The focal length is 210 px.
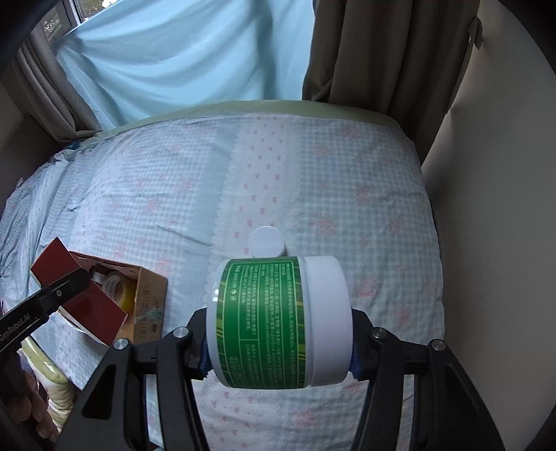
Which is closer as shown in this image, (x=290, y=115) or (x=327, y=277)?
(x=327, y=277)

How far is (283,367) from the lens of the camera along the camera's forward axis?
0.247 ft

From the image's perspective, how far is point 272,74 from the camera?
681mm

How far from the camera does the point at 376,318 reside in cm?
34.2

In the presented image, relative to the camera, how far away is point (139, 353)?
0.065m

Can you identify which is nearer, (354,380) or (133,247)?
(354,380)

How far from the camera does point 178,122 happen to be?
0.580 metres

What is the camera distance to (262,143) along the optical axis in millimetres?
510

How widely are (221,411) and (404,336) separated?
380mm

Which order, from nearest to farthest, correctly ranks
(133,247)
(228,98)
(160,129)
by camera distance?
1. (133,247)
2. (160,129)
3. (228,98)

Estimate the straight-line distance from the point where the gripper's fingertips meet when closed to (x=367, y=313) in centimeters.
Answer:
29.2

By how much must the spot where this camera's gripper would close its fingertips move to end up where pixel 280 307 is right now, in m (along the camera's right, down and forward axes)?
(0.000, -0.009, -0.049)

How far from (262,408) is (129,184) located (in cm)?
66.8

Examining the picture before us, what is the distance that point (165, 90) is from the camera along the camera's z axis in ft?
2.327

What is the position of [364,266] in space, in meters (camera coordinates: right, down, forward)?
(0.165, 0.058, 0.382)

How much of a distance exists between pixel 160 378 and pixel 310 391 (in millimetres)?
356

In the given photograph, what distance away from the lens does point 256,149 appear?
0.503m

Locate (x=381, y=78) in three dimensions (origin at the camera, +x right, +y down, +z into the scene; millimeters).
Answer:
(319, -489, 464)

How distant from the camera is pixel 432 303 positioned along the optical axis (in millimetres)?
337

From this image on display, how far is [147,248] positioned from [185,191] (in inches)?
6.59

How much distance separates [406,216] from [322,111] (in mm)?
380

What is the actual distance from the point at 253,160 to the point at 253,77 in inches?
20.30

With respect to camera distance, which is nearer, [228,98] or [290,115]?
[290,115]

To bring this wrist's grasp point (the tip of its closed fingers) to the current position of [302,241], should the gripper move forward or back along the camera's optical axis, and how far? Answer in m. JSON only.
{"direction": "forward", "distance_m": 0.283}

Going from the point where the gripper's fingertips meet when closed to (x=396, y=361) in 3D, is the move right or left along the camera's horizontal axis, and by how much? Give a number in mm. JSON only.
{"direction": "right", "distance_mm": 42}

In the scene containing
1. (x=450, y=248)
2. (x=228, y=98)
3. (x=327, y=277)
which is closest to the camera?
(x=327, y=277)

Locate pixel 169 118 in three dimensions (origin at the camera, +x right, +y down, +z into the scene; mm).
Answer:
(-384, -420, 598)
